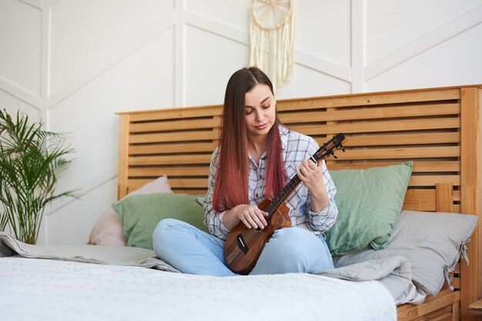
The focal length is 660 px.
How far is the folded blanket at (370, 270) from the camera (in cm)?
210.0
